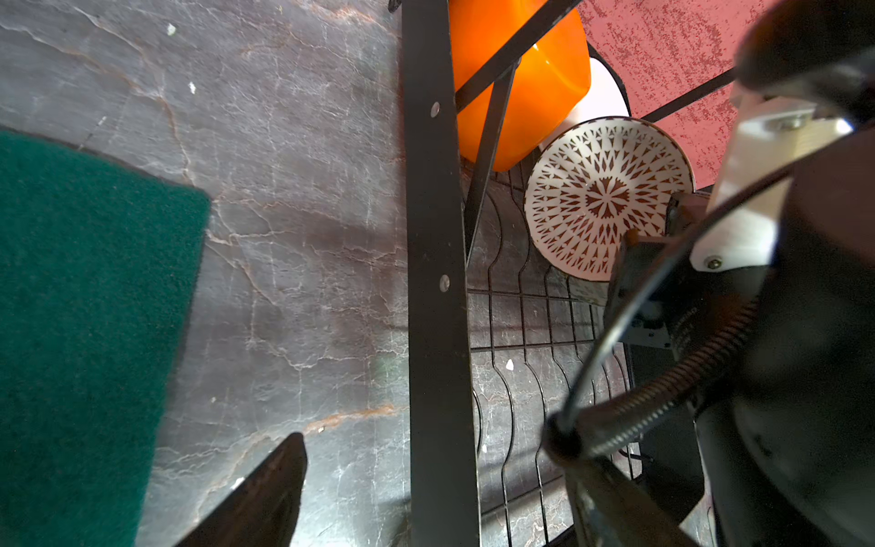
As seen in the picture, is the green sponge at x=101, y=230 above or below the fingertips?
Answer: above
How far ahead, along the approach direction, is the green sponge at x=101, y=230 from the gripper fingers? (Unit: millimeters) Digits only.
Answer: 56
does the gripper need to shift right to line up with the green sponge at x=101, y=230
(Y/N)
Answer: N
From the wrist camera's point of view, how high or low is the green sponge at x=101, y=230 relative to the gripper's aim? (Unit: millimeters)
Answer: 47 up
